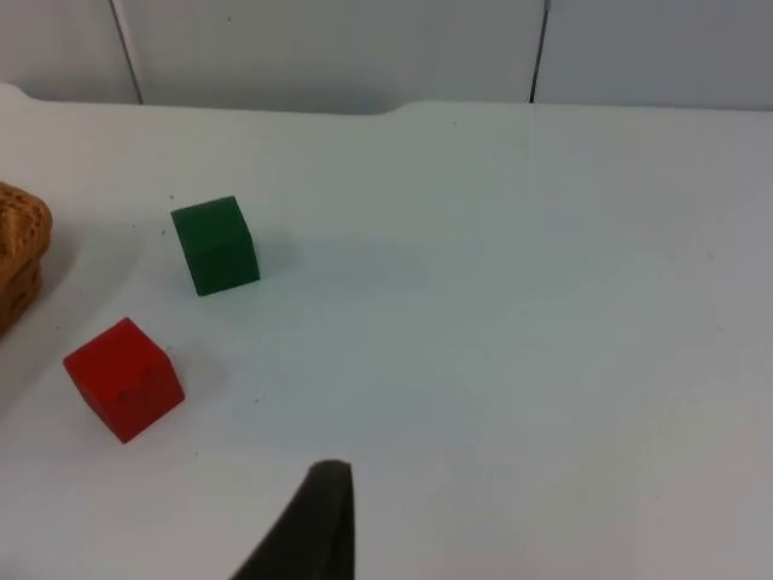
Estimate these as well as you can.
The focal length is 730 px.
### In an upside-down mirrored copy of this picture, flipped only top to bottom, which half holds the part of the basket @ 25,216: left or right?
a) left
b) right
a)

### A vertical line starts at the photo's centre and slides sideways. To reach a side edge without ever crossing the green cube @ 213,232, which way should it slide, right or left?
a) left
b) right
b)

### If you cropped rows off the bottom of the photo one at a time, which of the green cube @ 213,232 or the red cube @ 122,373 would disappear first?
a) the red cube
b) the green cube
a)

